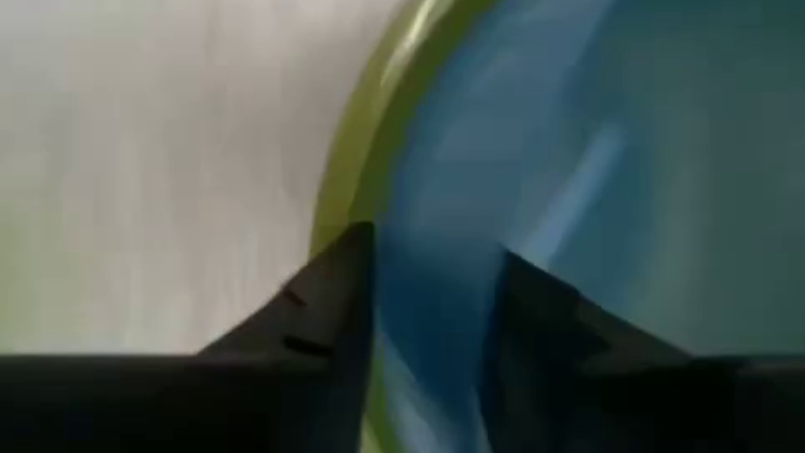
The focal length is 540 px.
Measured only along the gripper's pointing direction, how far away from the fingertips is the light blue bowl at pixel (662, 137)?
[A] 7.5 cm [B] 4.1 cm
B
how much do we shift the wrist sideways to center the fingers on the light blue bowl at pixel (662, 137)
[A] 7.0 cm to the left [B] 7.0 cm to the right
B
